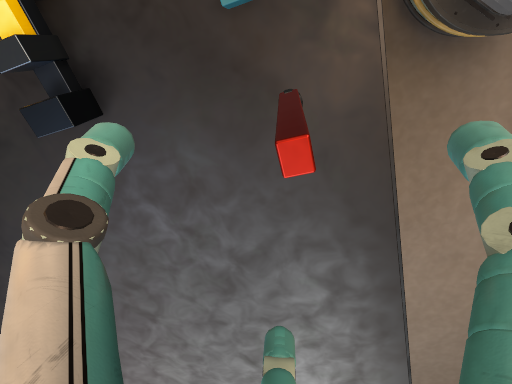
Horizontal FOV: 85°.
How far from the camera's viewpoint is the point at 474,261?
1510mm

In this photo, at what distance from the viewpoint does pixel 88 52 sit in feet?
1.242

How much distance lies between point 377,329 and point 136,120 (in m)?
0.606

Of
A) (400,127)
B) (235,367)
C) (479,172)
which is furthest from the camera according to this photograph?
(400,127)

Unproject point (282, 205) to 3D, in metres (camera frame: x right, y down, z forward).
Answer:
(0.044, 0.022, 0.465)

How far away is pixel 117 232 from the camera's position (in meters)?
0.523

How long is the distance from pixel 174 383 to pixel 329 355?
42.7cm

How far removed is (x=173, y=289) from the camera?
1.912ft

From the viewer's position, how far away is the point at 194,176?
1.488 feet

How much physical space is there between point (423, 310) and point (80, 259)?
2.083 m

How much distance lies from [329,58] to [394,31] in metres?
0.921

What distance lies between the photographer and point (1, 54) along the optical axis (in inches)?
12.75

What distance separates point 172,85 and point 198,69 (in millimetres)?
44

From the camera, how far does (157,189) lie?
471mm

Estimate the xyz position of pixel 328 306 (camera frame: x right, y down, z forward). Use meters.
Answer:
(0.146, 0.230, 0.567)

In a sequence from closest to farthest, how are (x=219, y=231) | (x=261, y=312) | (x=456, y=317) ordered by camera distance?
(x=219, y=231), (x=261, y=312), (x=456, y=317)

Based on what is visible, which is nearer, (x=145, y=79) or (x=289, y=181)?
(x=145, y=79)

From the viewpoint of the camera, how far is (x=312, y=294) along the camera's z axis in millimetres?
555

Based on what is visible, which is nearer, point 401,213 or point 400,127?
point 400,127

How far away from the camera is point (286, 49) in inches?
14.03

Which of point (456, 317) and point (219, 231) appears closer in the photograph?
point (219, 231)

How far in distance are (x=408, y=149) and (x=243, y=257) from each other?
3.482 feet

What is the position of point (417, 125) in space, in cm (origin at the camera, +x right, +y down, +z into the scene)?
(69.1, -28.4, 120.4)
